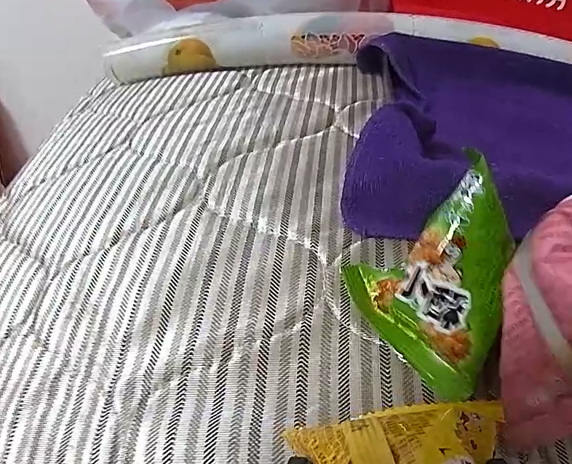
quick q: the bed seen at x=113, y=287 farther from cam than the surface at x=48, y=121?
no

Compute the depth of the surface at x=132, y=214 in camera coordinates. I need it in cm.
roughly 25.0 centimetres

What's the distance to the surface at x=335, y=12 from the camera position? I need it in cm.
roughly 38.2 centimetres

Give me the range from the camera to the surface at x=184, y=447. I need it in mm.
roughly 145 millimetres

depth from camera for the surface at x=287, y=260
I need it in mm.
roughly 209 millimetres

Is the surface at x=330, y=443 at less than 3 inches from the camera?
no

